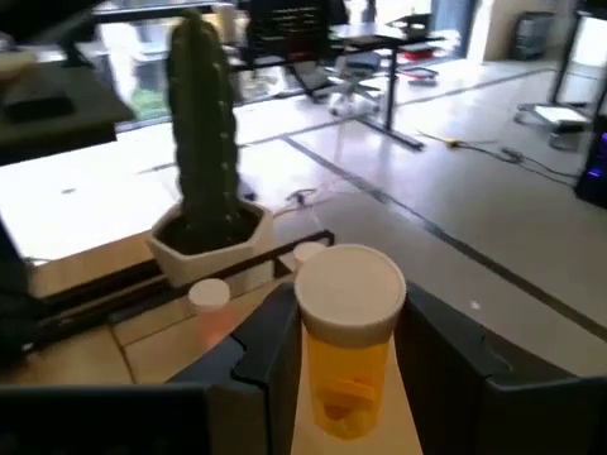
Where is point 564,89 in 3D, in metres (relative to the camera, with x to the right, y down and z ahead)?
(2.315, -1.227, 3.564)

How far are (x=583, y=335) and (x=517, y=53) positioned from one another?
4327mm

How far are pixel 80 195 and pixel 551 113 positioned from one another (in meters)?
3.470

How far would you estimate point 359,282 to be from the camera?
9.5cm

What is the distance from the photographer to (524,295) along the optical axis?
70.07 inches

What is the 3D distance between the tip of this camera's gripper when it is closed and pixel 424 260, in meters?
1.964

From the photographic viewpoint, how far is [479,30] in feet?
15.075

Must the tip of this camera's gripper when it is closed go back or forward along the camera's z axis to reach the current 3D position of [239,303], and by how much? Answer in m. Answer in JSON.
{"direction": "forward", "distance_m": 0.245}

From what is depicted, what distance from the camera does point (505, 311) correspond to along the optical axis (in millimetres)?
1706

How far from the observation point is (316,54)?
2.242m

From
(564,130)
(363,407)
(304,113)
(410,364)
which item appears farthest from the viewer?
(304,113)

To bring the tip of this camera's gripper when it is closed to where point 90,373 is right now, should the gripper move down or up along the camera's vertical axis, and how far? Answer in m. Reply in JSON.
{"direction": "down", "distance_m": 0.149}

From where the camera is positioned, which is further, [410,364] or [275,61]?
[275,61]

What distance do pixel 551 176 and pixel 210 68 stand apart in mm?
2866

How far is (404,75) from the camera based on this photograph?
13.539 ft

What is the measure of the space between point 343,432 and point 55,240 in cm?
241.0

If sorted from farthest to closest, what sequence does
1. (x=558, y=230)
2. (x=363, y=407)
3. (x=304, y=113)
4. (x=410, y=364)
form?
(x=304, y=113) > (x=558, y=230) > (x=363, y=407) > (x=410, y=364)

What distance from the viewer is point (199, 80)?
38.8cm

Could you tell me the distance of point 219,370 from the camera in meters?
0.062

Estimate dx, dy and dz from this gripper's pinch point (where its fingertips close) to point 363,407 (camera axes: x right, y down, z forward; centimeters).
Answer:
(0.4, 3.1, 0.2)

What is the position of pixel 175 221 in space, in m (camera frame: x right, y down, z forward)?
(-0.151, -0.007, 0.486)

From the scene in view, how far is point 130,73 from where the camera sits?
10.739 feet

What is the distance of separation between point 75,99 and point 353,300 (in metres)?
0.964

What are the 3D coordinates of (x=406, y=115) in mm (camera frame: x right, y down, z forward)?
(897, -973, 3554)

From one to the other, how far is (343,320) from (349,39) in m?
2.597

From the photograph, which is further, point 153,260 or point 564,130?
point 564,130

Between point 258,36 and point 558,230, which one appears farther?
point 558,230
